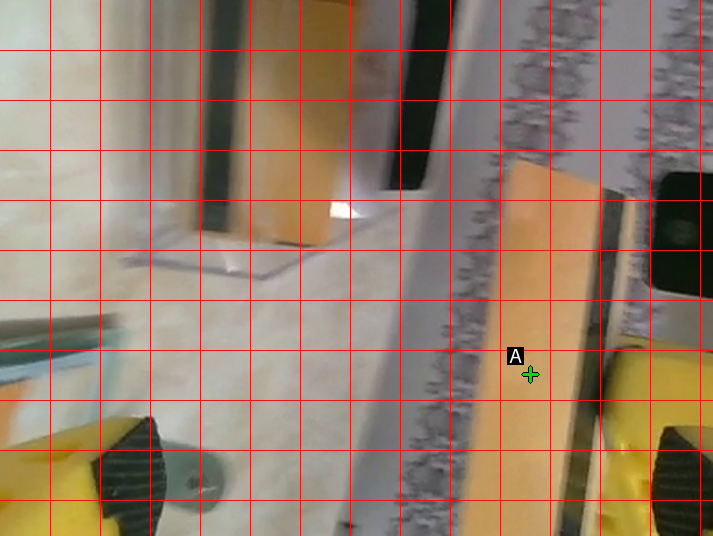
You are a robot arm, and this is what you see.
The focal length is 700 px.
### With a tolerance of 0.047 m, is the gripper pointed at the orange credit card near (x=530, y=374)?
yes

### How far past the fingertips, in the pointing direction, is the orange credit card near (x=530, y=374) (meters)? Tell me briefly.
The approach-axis offset between the TCP and the orange credit card near (x=530, y=374) is 0.022 m.

